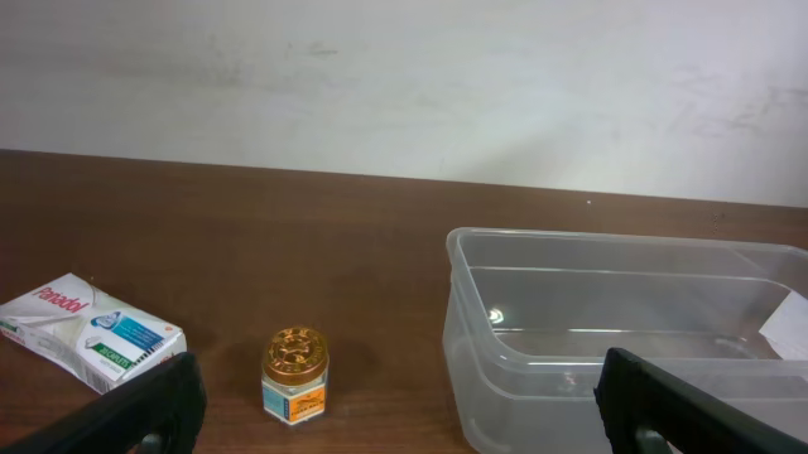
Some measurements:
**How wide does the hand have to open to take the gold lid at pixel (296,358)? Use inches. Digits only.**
1.4

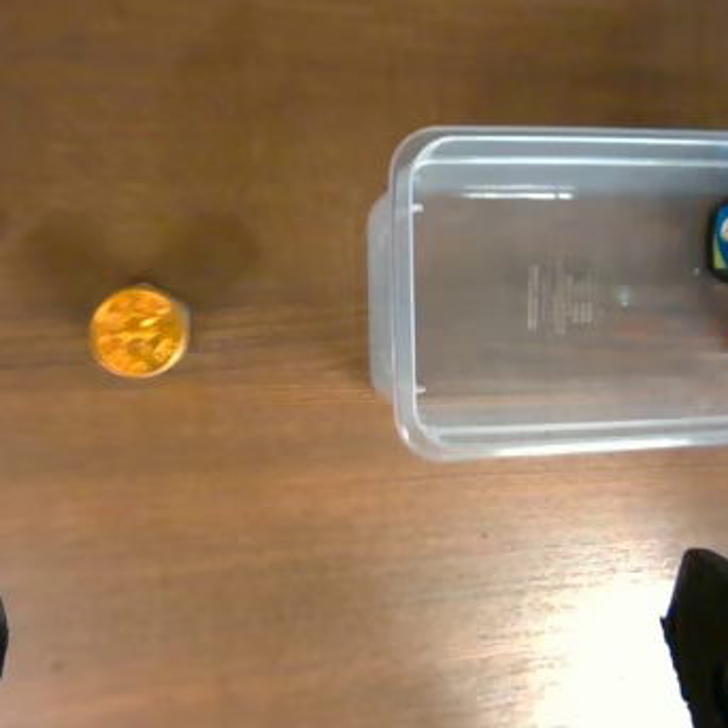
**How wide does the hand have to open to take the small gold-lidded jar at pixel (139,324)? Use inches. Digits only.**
1.6

